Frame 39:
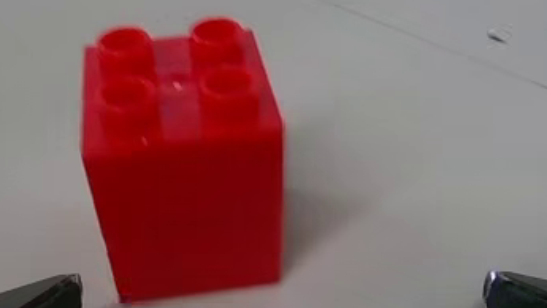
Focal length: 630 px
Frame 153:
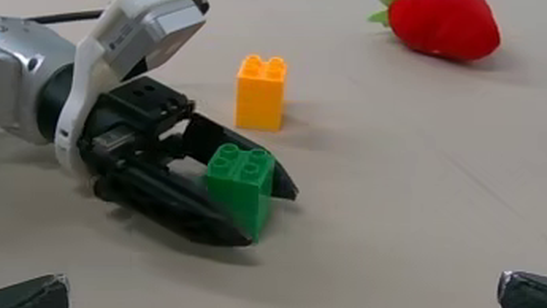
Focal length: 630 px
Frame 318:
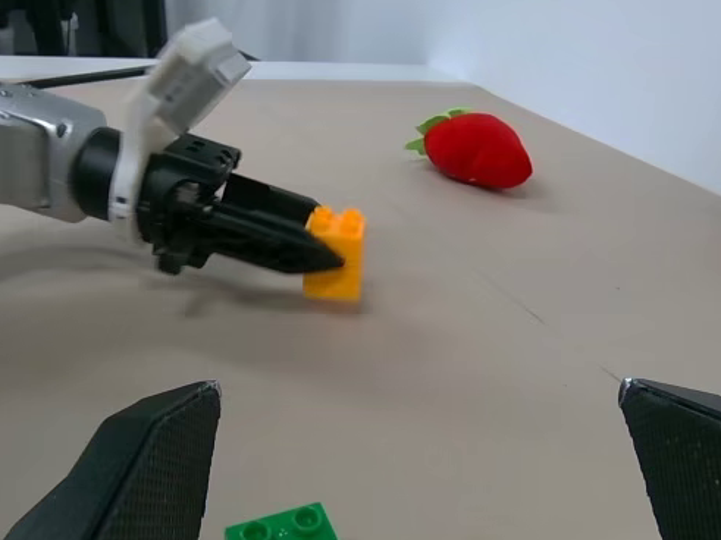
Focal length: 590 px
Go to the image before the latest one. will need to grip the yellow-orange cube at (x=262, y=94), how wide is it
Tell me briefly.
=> A grasp on the yellow-orange cube at (x=262, y=94) requires a jaw opening of about 3.0 cm.
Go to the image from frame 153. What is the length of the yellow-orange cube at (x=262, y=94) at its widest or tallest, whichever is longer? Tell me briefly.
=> Along its longest axis, the yellow-orange cube at (x=262, y=94) measures 4.7 cm.
